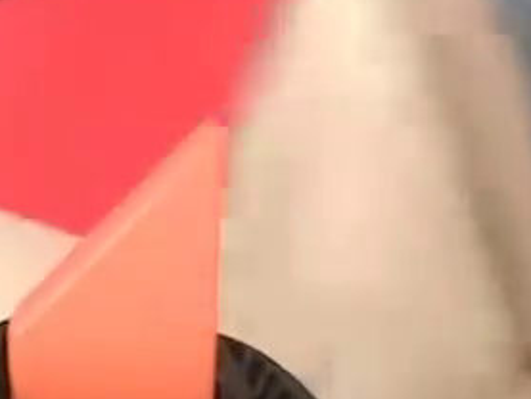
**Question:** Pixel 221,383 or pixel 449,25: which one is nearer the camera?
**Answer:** Pixel 221,383

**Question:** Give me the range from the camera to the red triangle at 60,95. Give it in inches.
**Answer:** 5.4 inches

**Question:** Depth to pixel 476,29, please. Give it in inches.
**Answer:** 6.2 inches

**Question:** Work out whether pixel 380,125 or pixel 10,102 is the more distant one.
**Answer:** Pixel 380,125

